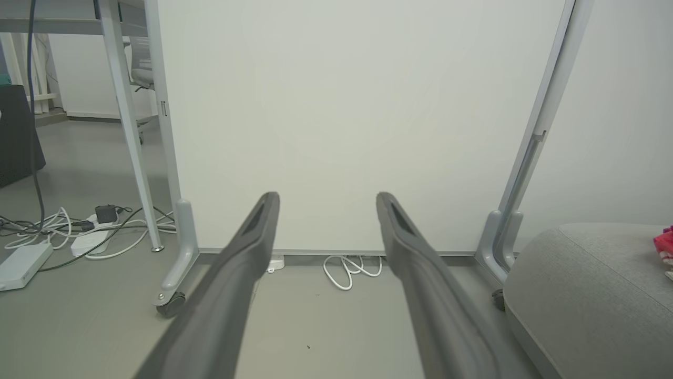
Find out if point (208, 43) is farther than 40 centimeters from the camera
Yes.
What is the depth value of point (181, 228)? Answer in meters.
About 0.741 meters.
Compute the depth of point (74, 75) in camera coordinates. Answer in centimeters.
About 254.2 centimeters.
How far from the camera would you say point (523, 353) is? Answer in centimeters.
About 62.3 centimeters.
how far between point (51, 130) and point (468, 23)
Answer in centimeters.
About 339.4 centimeters.
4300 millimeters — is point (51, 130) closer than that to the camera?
Yes.
